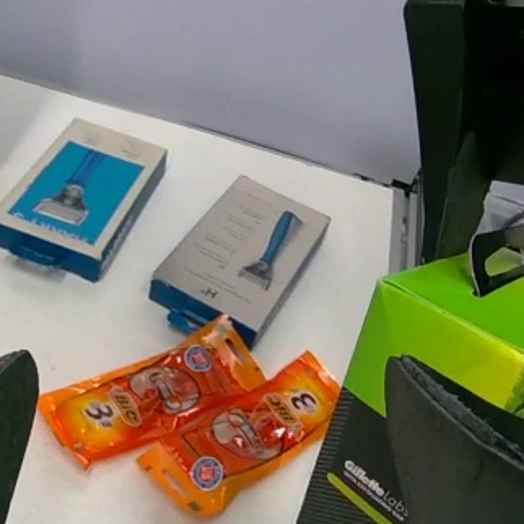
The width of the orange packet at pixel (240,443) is 6.7 centimeters.
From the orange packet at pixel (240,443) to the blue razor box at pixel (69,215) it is 27.7 centimeters.
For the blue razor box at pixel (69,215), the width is 11.7 centimeters.
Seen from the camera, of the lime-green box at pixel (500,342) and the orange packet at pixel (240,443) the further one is the orange packet.
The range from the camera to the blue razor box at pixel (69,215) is 62.1 centimeters.
